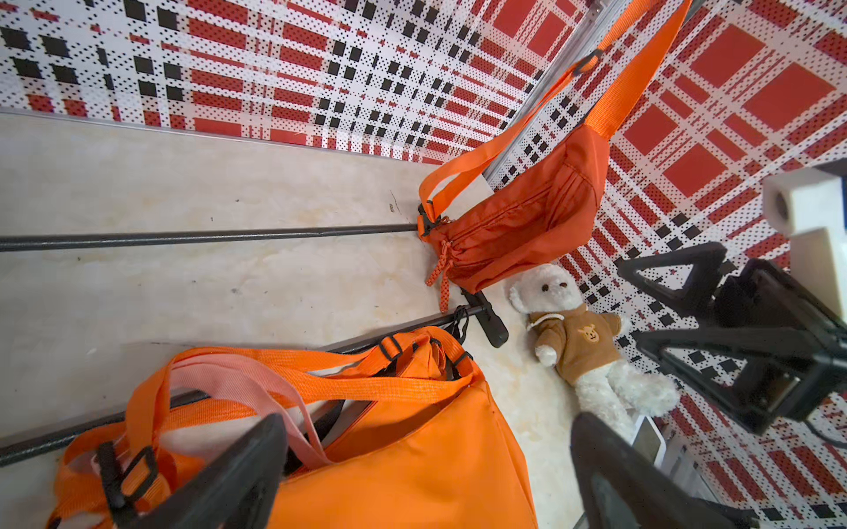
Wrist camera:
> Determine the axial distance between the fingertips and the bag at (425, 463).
109 millimeters
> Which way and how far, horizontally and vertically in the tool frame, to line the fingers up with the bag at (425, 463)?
3 millimeters to the left; 200 millimeters down
